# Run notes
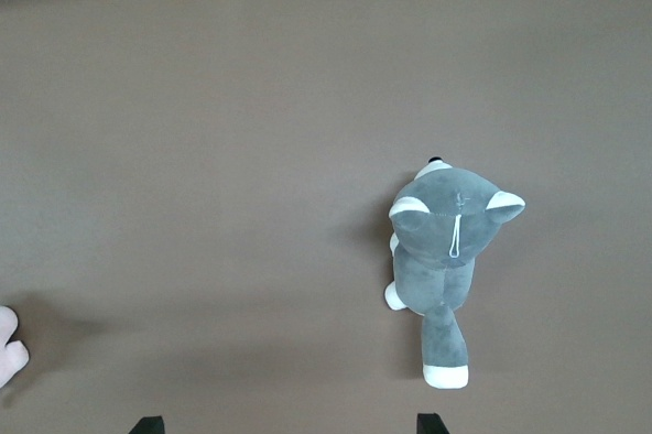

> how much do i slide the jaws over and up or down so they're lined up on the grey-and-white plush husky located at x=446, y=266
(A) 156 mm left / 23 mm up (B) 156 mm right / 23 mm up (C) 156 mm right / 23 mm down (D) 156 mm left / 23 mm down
B
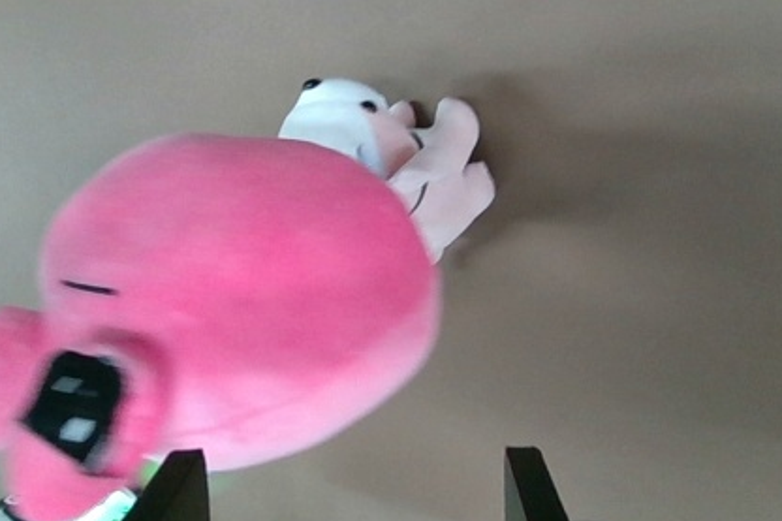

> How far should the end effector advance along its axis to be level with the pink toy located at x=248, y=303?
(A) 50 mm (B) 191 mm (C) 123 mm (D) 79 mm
C
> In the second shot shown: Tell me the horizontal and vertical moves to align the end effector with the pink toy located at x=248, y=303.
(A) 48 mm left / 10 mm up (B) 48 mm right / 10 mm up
A
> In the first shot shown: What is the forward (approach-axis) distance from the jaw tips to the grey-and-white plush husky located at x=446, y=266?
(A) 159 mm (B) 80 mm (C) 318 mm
C
